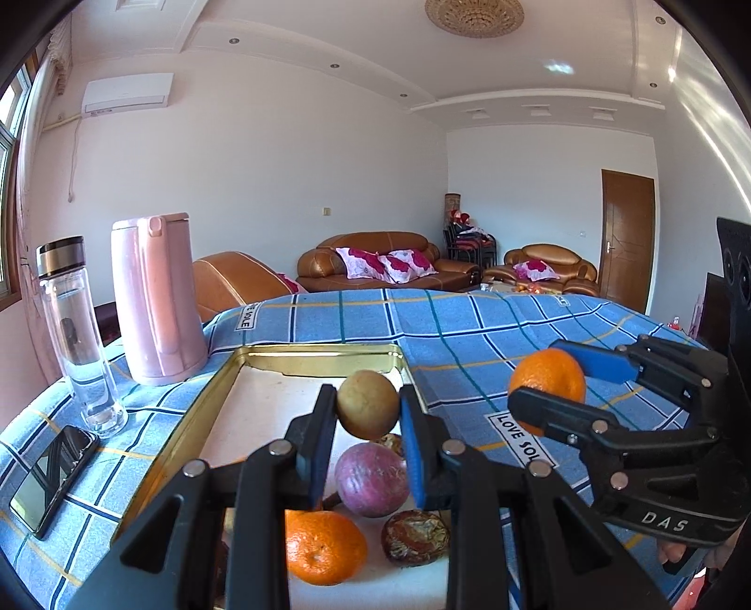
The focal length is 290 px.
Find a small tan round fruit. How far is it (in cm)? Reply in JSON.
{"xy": [366, 397], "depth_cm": 10.6}
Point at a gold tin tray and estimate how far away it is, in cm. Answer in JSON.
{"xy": [295, 359], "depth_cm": 33.4}
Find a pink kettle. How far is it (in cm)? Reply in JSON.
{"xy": [152, 259], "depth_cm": 23.6}
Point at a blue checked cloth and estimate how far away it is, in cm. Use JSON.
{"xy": [463, 344], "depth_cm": 43.0}
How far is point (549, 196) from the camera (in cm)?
328.1
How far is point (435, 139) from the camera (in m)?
3.88
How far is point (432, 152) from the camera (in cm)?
390.5
